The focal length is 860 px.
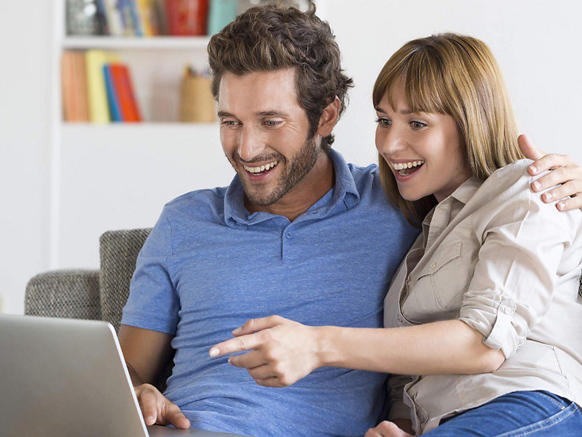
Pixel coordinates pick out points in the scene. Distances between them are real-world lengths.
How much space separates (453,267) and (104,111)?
8.05ft

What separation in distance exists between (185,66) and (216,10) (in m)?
0.29

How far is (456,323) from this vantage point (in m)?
1.32

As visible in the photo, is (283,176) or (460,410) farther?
(283,176)

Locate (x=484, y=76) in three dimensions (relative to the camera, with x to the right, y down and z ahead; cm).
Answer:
(34, -25, 152)

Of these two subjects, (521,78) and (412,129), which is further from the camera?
(521,78)

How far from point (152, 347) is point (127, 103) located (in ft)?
6.83

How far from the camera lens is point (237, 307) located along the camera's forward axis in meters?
1.64

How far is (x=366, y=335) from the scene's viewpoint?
131 centimetres

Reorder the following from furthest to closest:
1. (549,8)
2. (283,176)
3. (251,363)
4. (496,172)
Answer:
(549,8) → (283,176) → (496,172) → (251,363)

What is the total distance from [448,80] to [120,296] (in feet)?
2.71

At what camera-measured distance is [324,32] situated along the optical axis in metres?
1.85

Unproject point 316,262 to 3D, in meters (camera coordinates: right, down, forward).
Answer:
(0.05, 0.08, 1.66)

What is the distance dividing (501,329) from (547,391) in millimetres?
130

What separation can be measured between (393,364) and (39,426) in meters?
0.56

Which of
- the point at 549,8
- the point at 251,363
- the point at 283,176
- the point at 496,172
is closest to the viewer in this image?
the point at 251,363

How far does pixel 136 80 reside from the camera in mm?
3724

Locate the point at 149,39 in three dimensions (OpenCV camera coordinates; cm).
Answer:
(-59, -74, 353)

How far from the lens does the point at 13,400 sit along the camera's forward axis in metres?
1.32

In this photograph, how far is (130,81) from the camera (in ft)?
11.9

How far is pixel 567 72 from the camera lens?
318cm

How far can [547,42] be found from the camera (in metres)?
3.19
